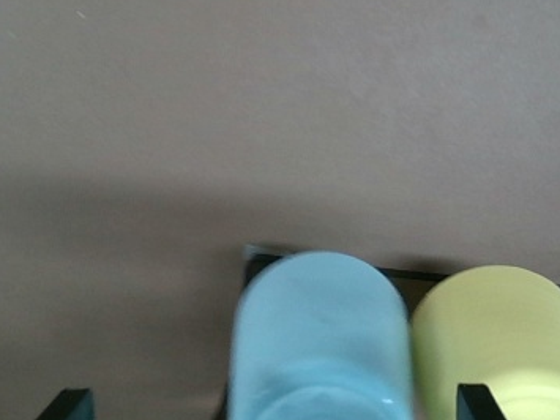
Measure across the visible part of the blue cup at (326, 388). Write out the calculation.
Real size ≈ 5.8 cm
Edge pixels: (229, 388), (412, 388)
Size in pixels = 412 − 229 = 183 px
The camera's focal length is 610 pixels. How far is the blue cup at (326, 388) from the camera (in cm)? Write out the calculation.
Depth = focal length × real size / size in pixels = 610 × 5.8 / 183 = 19.3 cm
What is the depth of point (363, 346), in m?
0.195
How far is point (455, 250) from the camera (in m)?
0.347
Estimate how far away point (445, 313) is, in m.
0.222
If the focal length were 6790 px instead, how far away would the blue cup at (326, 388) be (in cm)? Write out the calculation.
Depth = focal length × real size / size in pixels = 6790 × 5.8 / 183 = 215.2 cm
